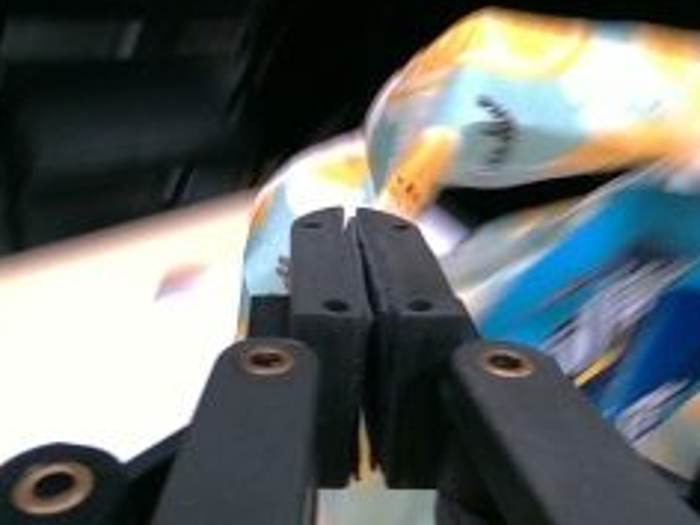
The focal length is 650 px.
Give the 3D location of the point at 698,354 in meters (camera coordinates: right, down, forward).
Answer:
(0.119, 0.032, 0.228)

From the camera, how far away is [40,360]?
14.70 inches

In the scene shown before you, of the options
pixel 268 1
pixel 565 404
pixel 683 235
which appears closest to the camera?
pixel 565 404

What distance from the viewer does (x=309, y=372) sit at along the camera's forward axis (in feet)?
0.238

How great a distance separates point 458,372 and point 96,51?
1291 millimetres

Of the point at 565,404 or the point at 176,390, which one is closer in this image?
the point at 565,404

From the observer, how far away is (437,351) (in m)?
0.085

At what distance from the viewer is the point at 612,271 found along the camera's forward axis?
0.189m

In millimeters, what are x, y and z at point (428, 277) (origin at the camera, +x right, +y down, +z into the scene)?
(11, 2, 94)

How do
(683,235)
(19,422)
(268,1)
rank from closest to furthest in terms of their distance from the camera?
(683,235), (19,422), (268,1)

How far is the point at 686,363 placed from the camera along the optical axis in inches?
8.95

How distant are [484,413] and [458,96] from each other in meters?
0.096

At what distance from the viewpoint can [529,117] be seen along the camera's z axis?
5.87 inches

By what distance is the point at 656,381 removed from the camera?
0.732 ft

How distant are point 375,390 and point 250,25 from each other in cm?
101.0

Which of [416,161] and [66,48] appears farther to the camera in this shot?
[66,48]

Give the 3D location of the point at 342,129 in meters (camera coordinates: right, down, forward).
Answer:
(-0.020, -0.308, 1.492)

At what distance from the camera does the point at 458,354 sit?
7.9cm

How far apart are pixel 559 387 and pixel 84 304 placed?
410 millimetres

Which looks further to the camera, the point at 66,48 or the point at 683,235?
the point at 66,48

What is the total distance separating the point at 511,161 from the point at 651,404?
0.122m

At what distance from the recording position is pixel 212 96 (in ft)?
3.810

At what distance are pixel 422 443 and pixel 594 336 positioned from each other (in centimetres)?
12.6
